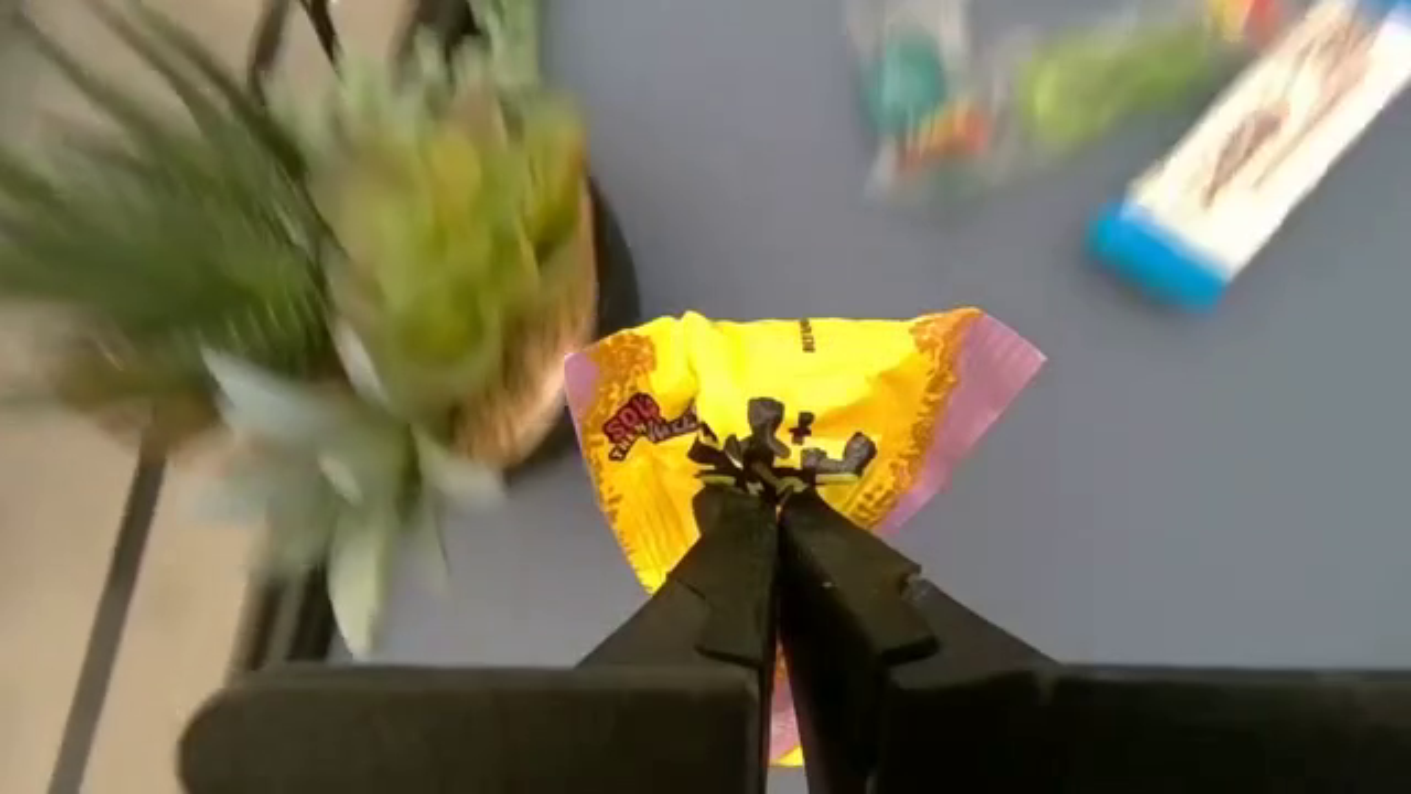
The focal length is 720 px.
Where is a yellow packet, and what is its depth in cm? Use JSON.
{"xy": [777, 406], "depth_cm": 9.9}
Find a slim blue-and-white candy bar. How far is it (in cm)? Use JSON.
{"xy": [1178, 239], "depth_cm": 16.6}
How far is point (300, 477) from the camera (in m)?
0.12
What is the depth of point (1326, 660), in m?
0.16
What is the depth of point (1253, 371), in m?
0.17
